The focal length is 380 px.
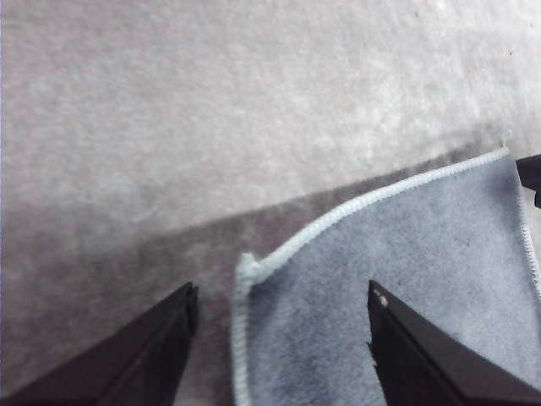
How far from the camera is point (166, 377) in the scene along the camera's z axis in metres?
0.098

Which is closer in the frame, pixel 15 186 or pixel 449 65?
pixel 15 186

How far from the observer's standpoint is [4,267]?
0.333ft

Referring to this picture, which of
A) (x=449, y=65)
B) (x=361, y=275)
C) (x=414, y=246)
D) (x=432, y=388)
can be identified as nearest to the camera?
(x=432, y=388)

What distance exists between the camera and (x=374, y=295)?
0.385ft

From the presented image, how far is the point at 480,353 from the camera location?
0.222m

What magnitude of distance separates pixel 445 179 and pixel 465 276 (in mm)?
58

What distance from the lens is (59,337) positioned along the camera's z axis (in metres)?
0.105

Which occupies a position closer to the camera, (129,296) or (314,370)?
(129,296)

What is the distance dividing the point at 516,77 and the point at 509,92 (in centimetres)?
3.2

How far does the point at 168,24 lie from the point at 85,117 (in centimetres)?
5.1

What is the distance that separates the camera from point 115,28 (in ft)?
0.436

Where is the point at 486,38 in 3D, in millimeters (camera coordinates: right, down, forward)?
(173, -138, 325)

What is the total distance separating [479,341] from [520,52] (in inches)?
11.33

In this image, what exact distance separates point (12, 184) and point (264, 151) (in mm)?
88

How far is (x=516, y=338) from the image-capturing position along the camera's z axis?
0.250 meters

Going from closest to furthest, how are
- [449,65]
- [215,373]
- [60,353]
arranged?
[60,353] < [215,373] < [449,65]

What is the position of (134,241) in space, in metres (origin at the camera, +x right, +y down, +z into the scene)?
(-0.047, 0.012, 0.122)

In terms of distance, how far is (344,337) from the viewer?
166 millimetres

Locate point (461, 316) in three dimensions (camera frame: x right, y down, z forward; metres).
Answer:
(0.102, 0.065, 0.219)

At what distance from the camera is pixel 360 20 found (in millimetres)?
221

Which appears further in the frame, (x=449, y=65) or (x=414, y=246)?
(x=449, y=65)

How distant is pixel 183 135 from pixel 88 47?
0.040m
